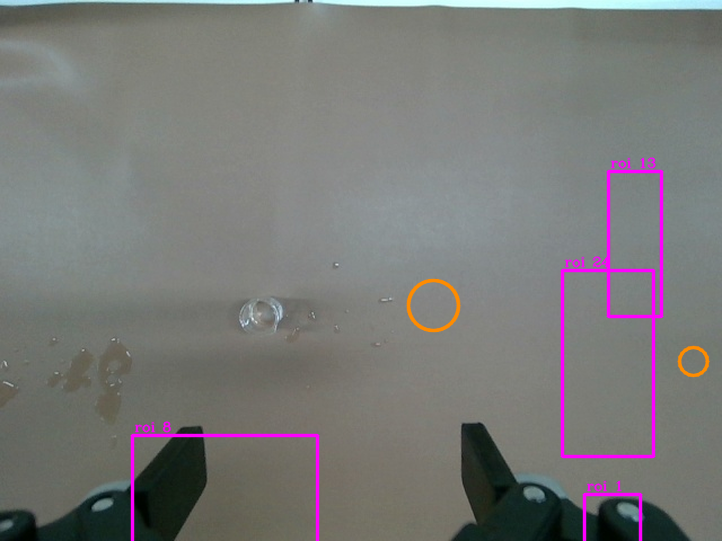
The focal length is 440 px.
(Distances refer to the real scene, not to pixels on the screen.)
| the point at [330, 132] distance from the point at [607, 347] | 528 millimetres |
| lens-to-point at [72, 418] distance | 634 millimetres |
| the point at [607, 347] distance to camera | 662 millimetres |
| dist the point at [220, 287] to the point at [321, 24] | 404 millimetres |
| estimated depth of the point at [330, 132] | 630 millimetres |
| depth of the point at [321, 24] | 623 millimetres |
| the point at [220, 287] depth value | 633 millimetres |
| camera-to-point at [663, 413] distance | 669 millimetres |
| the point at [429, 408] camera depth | 655 millimetres |
